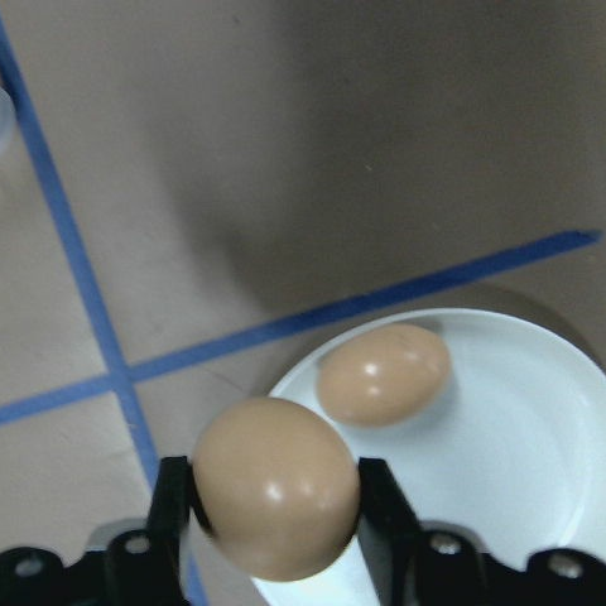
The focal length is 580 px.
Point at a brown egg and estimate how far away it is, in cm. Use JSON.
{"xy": [275, 487], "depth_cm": 13.2}
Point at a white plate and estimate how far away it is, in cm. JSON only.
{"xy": [528, 455], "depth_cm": 27.8}
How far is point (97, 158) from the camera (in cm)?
26.8
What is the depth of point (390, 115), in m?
0.257
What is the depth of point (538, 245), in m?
0.263
